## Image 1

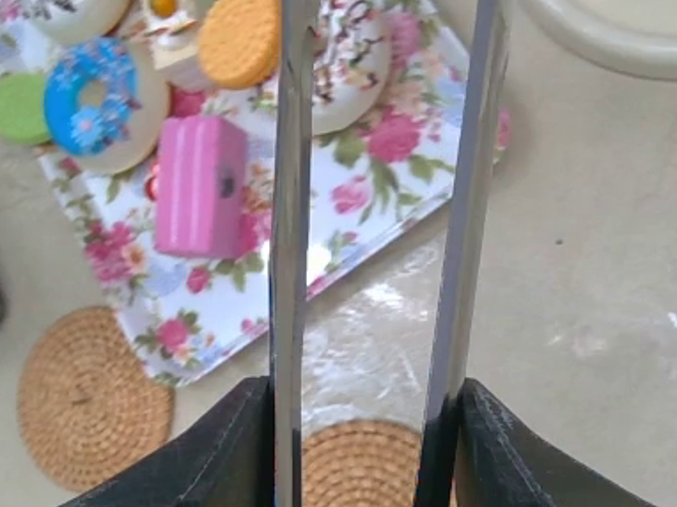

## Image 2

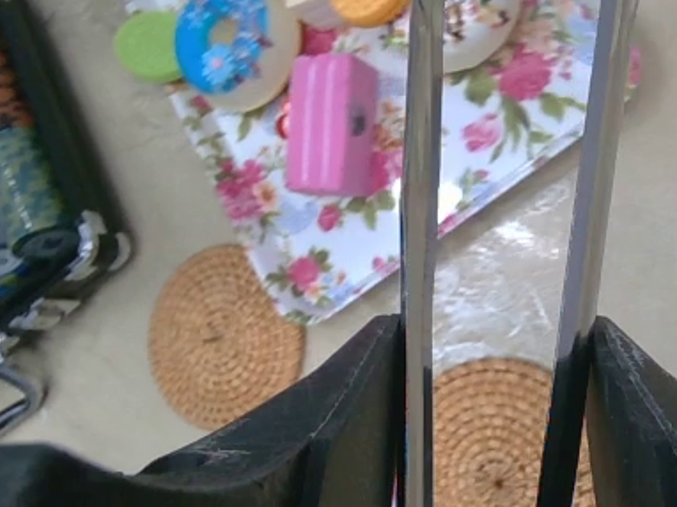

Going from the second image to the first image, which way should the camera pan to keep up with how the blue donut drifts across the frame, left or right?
left
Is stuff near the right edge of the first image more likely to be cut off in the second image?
yes
